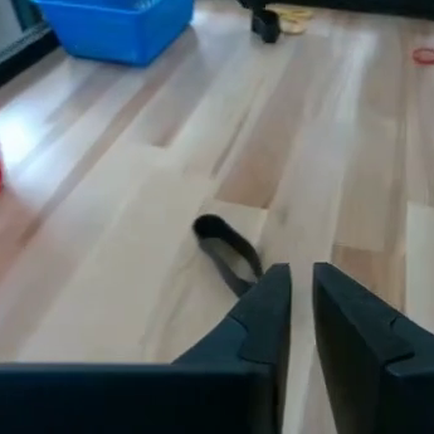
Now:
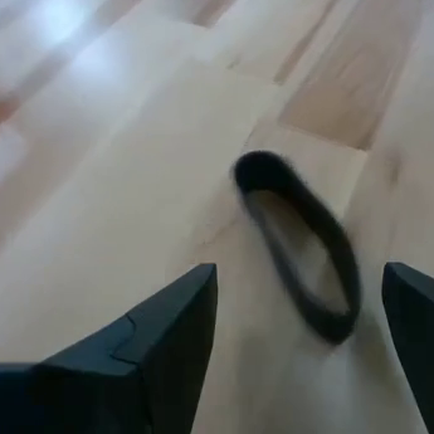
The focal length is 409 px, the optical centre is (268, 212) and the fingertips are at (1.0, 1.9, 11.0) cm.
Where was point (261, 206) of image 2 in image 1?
[211, 246]
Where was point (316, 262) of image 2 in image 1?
[244, 269]
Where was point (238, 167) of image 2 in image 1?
[195, 224]
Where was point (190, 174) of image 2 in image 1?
[166, 235]
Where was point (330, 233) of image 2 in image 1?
[250, 255]
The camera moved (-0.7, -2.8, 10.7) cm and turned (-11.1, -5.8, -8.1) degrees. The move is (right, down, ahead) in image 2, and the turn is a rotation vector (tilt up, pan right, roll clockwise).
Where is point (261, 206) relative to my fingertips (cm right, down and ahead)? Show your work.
In image 1: (211, 246)
Lens distortion: small
Corrected for the turn = (211, 246) rotated by (11.1, 5.8, 8.1) degrees = (254, 161)
Disparity in y = 161 - 206 = -45 px
Pixels from centre = 161 - 212 = -51 px
Depth = (focal length · move down - pixels from centre · move ahead) / disparity = (409 · (-2.8) - (-51) · 10.7) / (-45) = (-1145.2 - (-545.7)) / (-45) = -599.5 / (-45) = 13.3 cm
Right of the camera = (x - centre x) · depth / focal length = (261 - 268) · 13.3 / 409 = -0.2 cm
Down from the camera = (y - centre y) · depth / focal length = (206 - 212) · 13.3 / 409 = -0.2 cm
From the fingertips = (right, down, depth) - fingertips = (-0.2, -0.2, 13.3) - (1.0, 1.9, 11.0) = (-1.2, -2.1, 2.3) cm
Between the fingers? no
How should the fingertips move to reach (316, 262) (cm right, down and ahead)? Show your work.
In image 1: (244, 269)
Lens distortion: small
Corrected for the turn = (244, 269) rotated by (11.1, 5.8, 8.1) degrees = (283, 189)
Disparity in y = 189 - 262 = -73 px
Pixels from centre = 189 - 212 = -23 px
Depth = (focal length · move down - pixels from centre · move ahead) / disparity = (409 · (-2.8) - (-23) · 10.7) / (-73) = (-1145.2 - (-246.1)) / (-73) = -899.1 / (-73) = 12.3 cm
Right of the camera = (x - centre x) · depth / focal length = (316 - 268) · 12.3 / 409 = 1.4 cm
Down from the camera = (y - centre y) · depth / focal length = (262 - 212) · 12.3 / 409 = 1.5 cm
From the fingertips = (right, down, depth) - fingertips = (1.4, 1.5, 12.3) - (1.0, 1.9, 11.0) = (0.4, -0.4, 1.3) cm
Between the fingers? maybe
